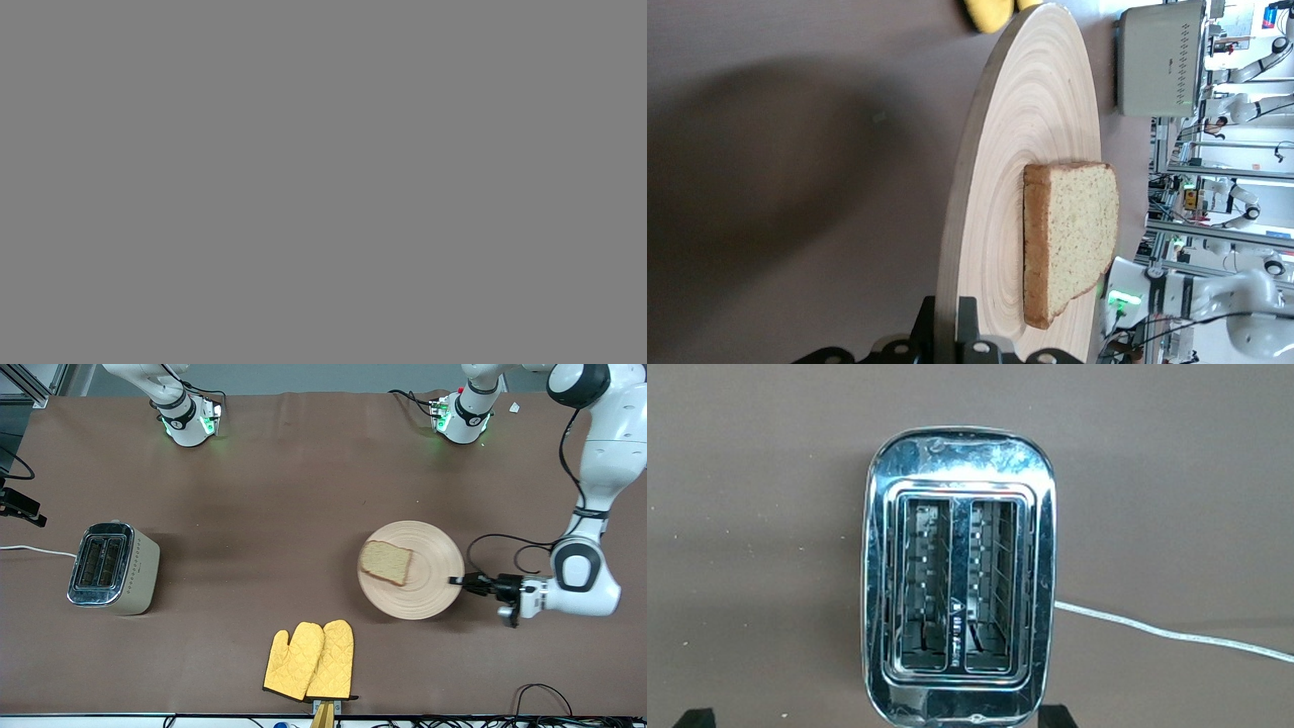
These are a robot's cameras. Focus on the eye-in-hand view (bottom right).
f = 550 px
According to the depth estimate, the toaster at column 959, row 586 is 43 centimeters from the camera.
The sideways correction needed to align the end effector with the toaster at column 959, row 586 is 5 centimeters right.
